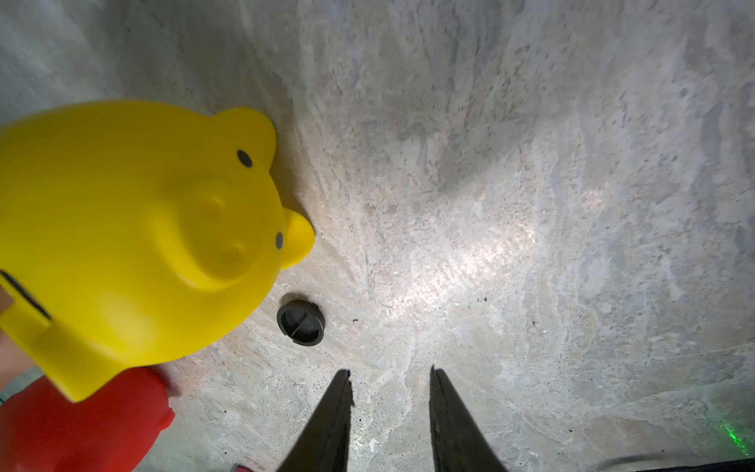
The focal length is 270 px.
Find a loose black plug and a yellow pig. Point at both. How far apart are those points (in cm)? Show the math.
Loose black plug: at (301, 321), depth ≈ 19.9 cm
Yellow pig: at (122, 228), depth ≈ 8.0 cm
Difference across the image ≈ 6.6 cm
Depth difference = 19.9 - 8.0 = 11.9 cm
Distance = √(difference across the image² + depth difference²) = √(6.6² + 11.9²) = 13.6 cm
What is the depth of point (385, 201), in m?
0.15
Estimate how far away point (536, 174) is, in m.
0.13
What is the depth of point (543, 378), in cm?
17.7
